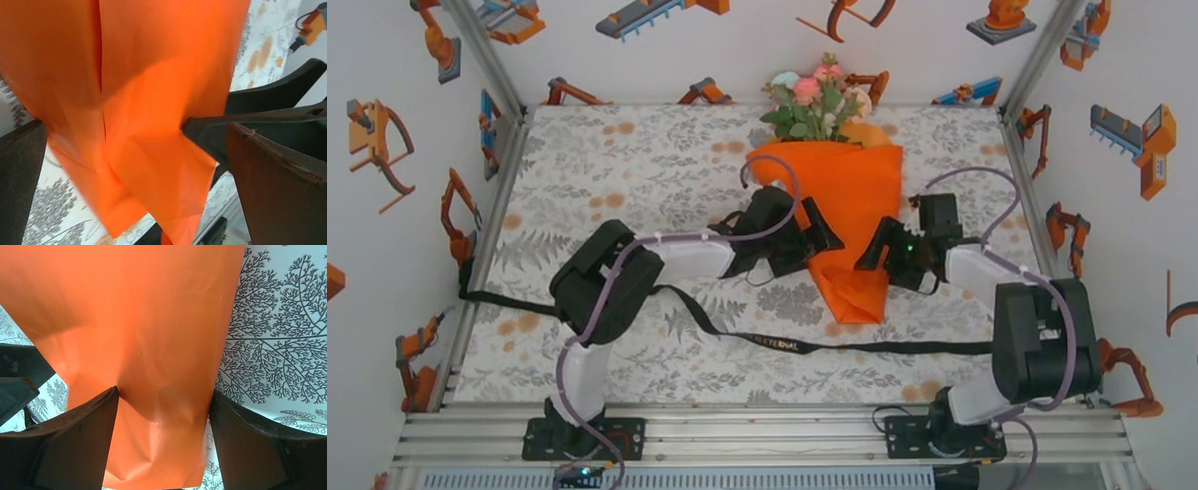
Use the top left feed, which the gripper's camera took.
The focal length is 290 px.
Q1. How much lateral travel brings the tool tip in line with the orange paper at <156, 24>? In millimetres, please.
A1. right by 12 millimetres

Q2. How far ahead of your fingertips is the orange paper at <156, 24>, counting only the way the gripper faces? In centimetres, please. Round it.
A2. around 5 centimetres

